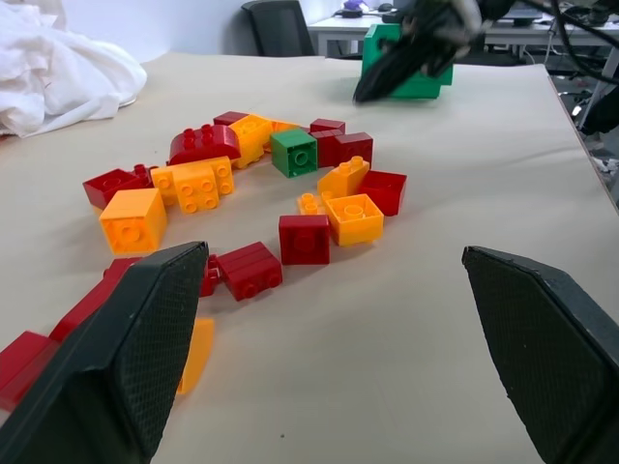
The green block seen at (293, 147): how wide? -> 0.043 metres.
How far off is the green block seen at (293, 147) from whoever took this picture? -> 0.333 metres.
